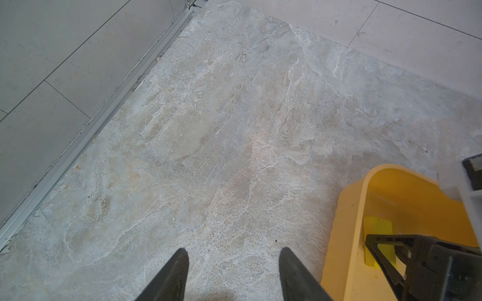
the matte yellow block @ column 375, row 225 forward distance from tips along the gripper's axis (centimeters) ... 10.4
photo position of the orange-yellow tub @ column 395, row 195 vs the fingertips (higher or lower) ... higher
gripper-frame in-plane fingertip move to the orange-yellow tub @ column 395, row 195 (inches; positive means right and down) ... [9.2, 2.6]
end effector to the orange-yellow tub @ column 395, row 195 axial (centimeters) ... 13.2
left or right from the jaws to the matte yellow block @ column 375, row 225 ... right
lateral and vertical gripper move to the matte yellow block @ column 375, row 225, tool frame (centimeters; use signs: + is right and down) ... [19.4, 9.3]
